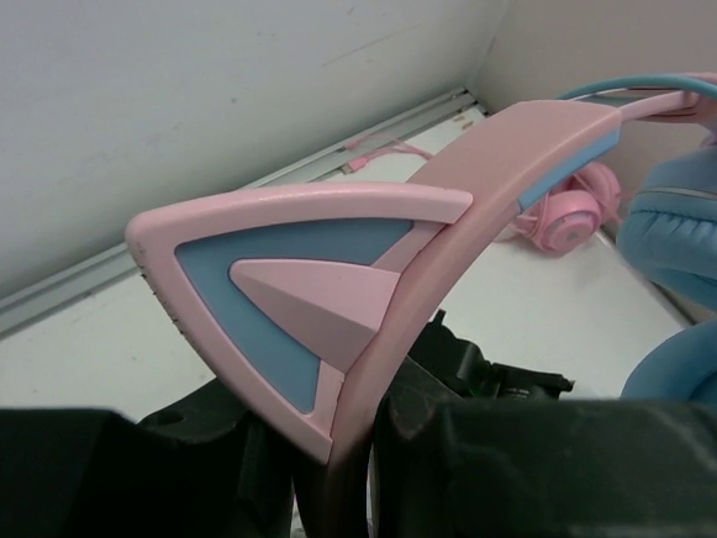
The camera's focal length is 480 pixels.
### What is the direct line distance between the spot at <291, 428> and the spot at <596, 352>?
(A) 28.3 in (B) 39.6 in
A

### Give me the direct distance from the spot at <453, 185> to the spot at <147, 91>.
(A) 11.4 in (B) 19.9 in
B

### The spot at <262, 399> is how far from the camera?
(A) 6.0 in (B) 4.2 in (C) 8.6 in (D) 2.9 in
D

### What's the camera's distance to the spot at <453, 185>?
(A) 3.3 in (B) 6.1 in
A

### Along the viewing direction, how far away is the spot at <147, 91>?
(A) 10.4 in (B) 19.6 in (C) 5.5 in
B

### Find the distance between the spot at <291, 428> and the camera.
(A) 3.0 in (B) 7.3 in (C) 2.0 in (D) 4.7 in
A

